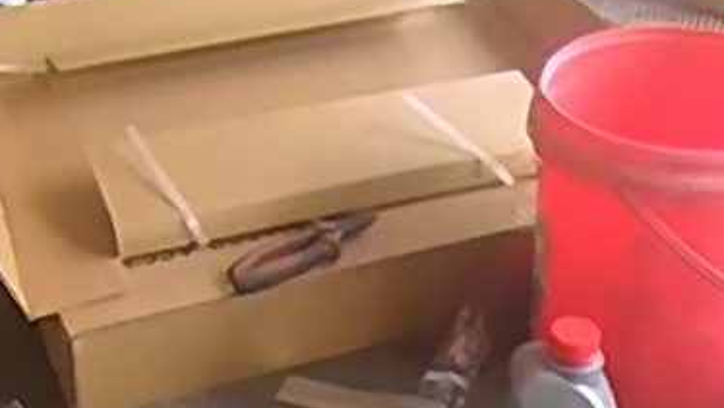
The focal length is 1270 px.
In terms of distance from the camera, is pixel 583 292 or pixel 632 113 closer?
pixel 583 292

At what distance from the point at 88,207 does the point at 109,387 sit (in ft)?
0.569

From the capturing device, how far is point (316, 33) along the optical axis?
1.544 meters

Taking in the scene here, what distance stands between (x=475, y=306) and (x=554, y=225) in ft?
0.610

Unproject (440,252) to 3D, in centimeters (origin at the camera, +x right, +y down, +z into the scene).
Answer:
(8.0, 5.0, 130.9)

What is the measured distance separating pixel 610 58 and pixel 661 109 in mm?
71

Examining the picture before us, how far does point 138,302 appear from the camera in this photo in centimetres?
117.8

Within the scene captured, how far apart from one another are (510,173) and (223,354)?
382mm

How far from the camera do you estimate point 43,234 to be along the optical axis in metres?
1.204

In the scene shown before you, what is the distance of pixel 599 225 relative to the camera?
43.74 inches

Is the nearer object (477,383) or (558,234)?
(558,234)

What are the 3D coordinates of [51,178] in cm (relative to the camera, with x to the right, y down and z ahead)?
(-31.2, -2.5, 126.4)

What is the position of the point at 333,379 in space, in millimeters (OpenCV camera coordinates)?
(-29, 178, 1286)

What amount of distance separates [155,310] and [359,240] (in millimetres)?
225

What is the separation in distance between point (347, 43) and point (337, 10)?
42 millimetres

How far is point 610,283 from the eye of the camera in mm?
1117

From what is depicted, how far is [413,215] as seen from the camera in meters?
1.322

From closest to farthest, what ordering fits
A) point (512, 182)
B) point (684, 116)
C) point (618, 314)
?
1. point (618, 314)
2. point (684, 116)
3. point (512, 182)

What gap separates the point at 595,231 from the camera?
3.627 ft

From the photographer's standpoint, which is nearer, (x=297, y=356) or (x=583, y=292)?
(x=583, y=292)

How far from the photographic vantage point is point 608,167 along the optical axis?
1108 millimetres

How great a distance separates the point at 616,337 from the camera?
1.136 meters

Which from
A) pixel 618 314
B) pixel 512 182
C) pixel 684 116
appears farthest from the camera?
pixel 512 182
